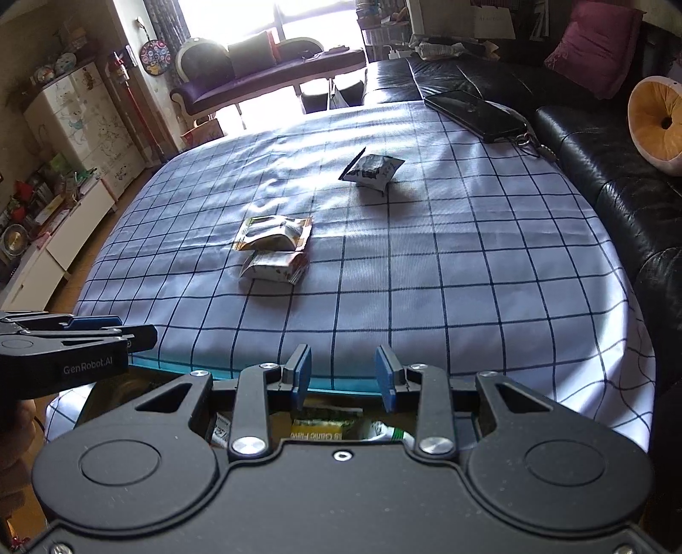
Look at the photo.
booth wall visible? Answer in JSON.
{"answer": false}
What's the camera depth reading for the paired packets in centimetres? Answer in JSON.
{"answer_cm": 29.0}
